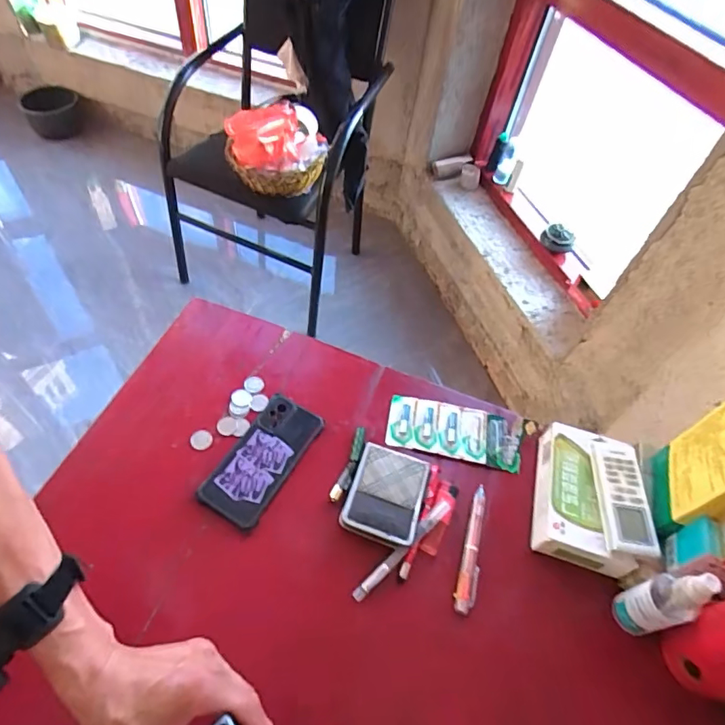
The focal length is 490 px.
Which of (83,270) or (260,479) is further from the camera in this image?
(83,270)

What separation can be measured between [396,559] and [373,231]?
151.4 cm

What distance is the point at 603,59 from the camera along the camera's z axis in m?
1.17

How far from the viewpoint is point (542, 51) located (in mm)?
1278

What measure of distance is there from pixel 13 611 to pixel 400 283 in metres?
1.47

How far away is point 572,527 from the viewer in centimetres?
54.7

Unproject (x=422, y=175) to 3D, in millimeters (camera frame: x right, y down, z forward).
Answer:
(200, -626, 1593)

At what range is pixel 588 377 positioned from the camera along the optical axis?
1.13 m

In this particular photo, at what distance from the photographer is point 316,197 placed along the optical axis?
4.070 feet

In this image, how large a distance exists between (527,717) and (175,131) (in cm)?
217.4

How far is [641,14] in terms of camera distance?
3.399 ft

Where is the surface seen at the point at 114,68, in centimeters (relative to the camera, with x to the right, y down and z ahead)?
(-100.3, -119.2, 185.9)

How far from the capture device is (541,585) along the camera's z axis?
562 mm

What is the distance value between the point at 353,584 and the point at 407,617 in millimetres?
62

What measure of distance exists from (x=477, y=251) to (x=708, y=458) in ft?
3.18

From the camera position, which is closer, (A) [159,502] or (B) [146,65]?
(A) [159,502]

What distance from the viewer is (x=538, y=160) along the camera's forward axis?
1430 mm

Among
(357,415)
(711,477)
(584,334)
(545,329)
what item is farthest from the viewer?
(545,329)

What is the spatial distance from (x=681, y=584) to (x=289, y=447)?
40.9 centimetres

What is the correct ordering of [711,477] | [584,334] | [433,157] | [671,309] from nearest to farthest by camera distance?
1. [711,477]
2. [671,309]
3. [584,334]
4. [433,157]

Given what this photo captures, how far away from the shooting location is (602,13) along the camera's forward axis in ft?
3.63

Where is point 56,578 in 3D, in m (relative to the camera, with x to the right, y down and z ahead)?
(-0.220, 0.154, 0.353)

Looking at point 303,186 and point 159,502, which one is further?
point 303,186
